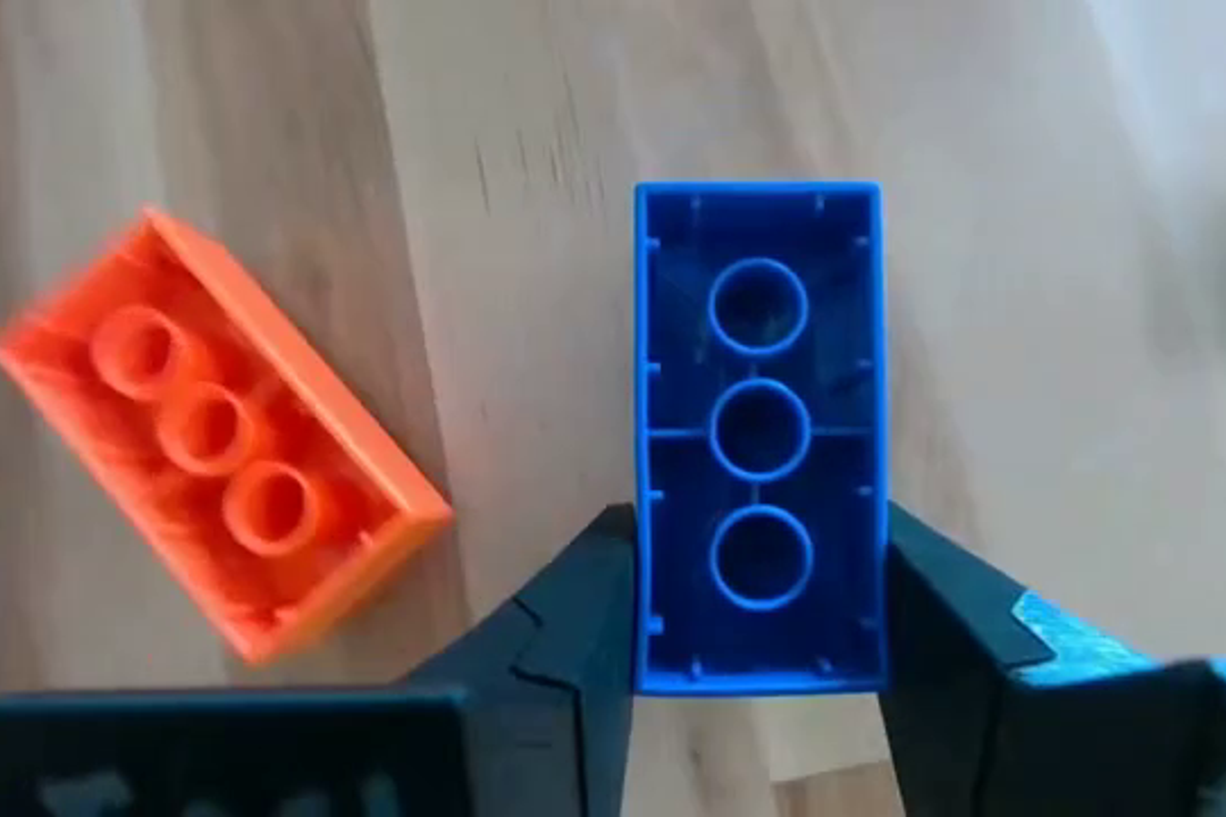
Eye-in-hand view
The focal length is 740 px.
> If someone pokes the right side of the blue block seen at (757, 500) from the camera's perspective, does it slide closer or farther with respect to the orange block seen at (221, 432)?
Closer
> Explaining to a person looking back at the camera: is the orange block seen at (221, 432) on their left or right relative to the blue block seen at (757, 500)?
Right
